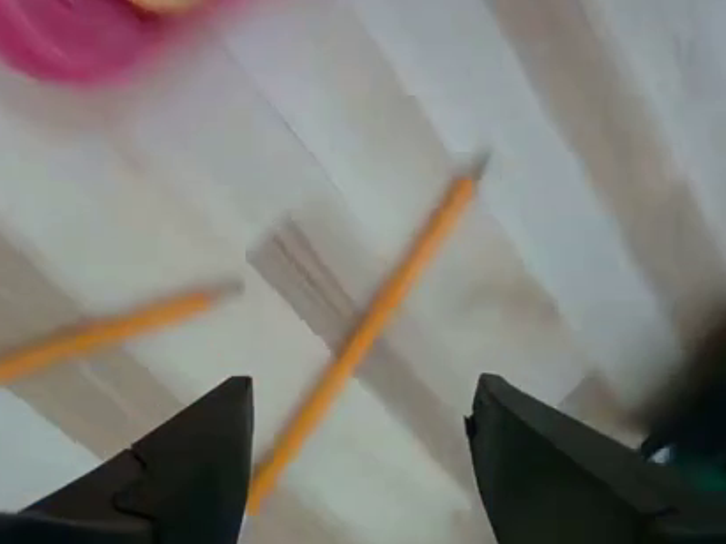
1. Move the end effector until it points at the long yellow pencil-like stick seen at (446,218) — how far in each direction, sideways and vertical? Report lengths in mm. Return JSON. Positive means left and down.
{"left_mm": -49, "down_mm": -3}
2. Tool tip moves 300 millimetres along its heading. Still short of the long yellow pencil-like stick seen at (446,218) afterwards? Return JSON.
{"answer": false}
